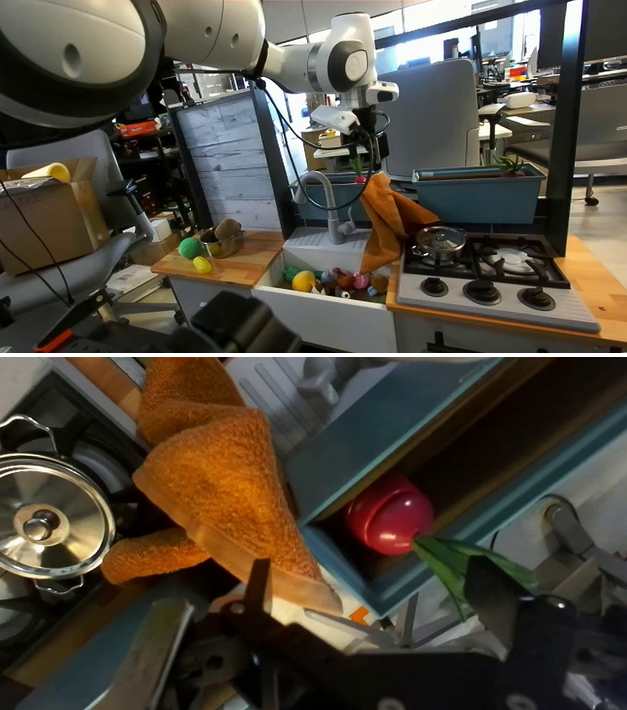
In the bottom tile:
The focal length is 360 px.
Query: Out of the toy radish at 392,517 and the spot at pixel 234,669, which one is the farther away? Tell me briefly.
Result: I'd go with the toy radish at 392,517.
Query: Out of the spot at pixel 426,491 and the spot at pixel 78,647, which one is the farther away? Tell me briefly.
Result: I'd go with the spot at pixel 78,647.
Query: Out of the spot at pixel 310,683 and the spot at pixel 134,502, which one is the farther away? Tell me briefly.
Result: I'd go with the spot at pixel 134,502.
